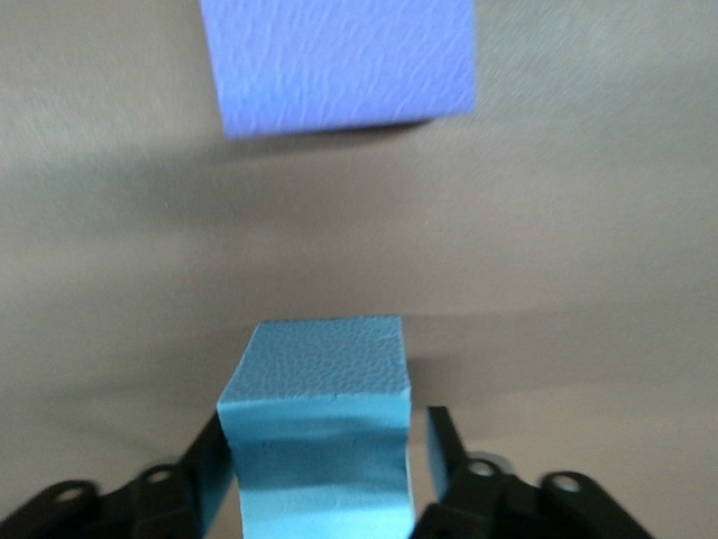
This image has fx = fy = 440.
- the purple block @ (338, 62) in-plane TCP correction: Right 1 cm; up 11 cm.
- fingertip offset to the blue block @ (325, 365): Left 0 cm; up 3 cm; back 2 cm.
